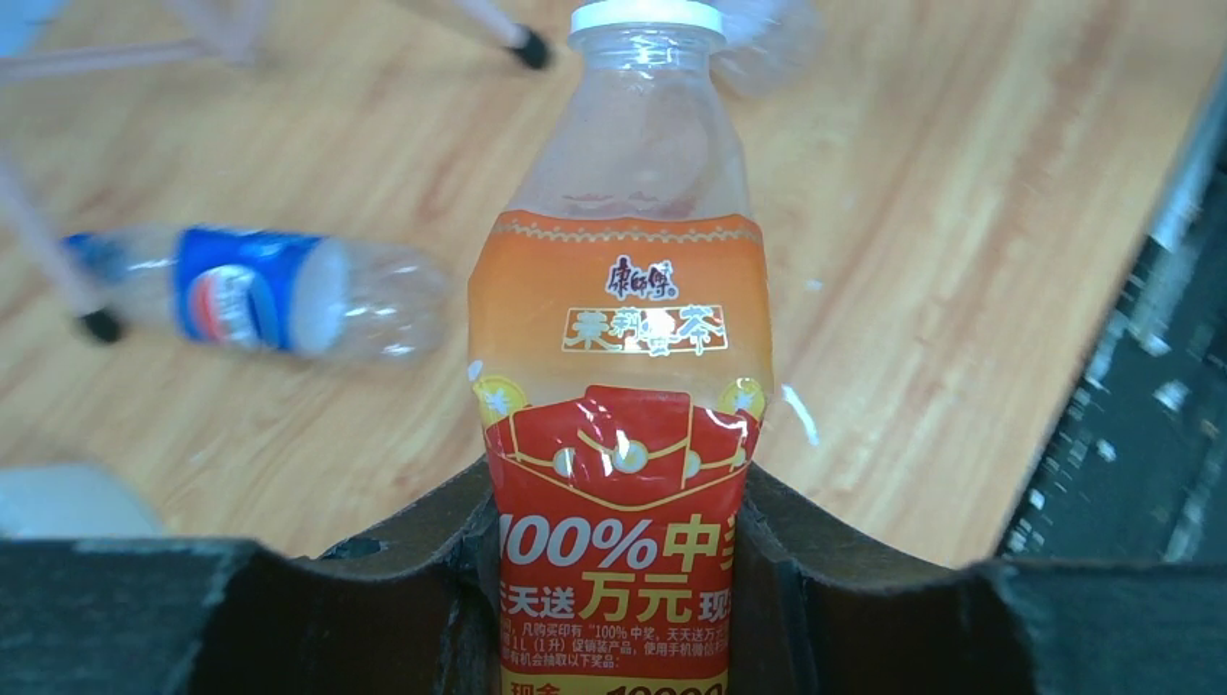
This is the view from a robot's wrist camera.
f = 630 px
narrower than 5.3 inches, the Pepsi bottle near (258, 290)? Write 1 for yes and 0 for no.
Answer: 1
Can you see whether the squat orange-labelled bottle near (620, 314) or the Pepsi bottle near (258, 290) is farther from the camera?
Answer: the Pepsi bottle
